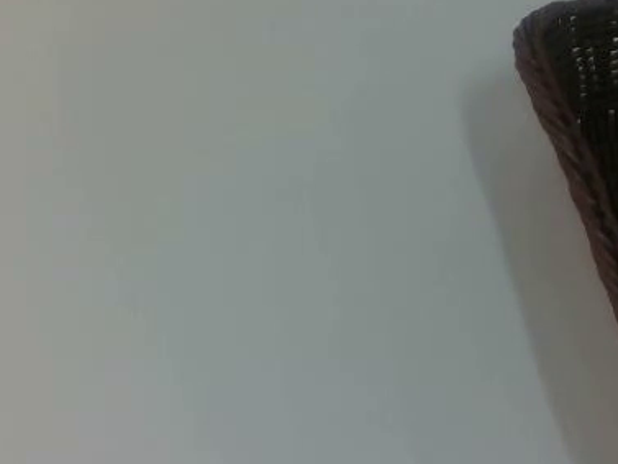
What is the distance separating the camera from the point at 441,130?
0.595 meters

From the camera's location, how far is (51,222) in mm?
565

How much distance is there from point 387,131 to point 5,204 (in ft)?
0.734

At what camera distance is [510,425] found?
45.1 centimetres

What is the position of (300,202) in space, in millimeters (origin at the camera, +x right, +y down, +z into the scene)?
(-5, -16, 563)

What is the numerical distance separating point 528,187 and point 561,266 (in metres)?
0.060

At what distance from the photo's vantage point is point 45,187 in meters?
0.584

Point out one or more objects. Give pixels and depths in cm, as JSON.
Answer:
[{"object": "basket", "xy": [612, 263], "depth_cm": 43.3}]

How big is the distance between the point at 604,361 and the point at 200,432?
0.193 metres

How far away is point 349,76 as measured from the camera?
2.091 ft

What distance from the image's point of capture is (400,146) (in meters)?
0.589

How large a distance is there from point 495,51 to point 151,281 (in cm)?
27.0

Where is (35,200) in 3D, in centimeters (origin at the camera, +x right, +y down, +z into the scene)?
(-15.5, -1.7, 57.7)

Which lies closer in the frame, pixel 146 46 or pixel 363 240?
pixel 363 240

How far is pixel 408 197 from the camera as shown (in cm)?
55.9

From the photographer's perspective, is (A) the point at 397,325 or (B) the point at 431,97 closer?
(A) the point at 397,325

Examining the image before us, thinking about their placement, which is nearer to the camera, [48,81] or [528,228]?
[528,228]

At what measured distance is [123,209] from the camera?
568 millimetres
